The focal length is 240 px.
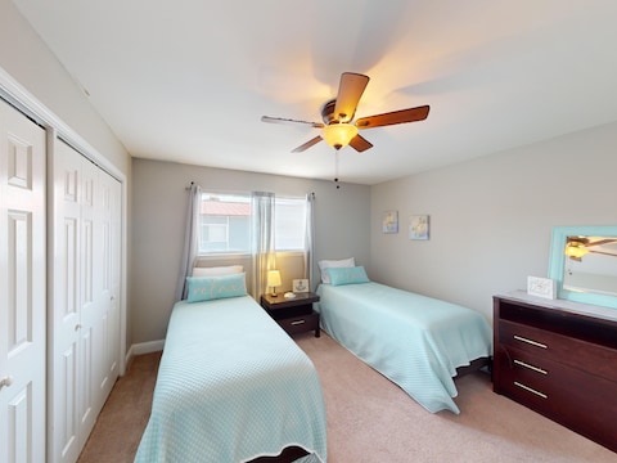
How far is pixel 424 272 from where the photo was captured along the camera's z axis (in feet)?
11.9

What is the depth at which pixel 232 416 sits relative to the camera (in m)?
1.31

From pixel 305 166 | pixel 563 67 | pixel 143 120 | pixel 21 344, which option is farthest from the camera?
pixel 305 166

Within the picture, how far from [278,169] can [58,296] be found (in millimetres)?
2573

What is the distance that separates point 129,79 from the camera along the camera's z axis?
1323mm

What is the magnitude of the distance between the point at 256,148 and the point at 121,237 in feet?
5.41

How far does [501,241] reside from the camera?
9.42 feet

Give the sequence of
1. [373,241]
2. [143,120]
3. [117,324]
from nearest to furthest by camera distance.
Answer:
[143,120] < [117,324] < [373,241]

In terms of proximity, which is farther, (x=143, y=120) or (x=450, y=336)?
(x=450, y=336)

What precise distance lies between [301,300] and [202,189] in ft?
6.44

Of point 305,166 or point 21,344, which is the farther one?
point 305,166

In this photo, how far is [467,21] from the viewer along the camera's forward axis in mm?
1100

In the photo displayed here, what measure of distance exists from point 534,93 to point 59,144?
2867 millimetres

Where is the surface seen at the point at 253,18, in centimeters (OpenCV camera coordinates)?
(-24, -88, 100)

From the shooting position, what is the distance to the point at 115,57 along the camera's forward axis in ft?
3.78

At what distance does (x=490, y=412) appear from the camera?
216 cm

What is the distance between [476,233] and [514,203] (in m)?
0.47

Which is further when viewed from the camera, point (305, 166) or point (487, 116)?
point (305, 166)

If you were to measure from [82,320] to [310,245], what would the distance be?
2.80m

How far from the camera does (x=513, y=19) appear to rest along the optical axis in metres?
1.12

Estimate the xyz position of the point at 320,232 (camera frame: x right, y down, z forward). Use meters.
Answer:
(0.14, 0.02, 4.04)

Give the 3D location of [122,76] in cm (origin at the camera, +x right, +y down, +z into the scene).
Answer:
(-108, -89, 130)

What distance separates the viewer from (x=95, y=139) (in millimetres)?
1632
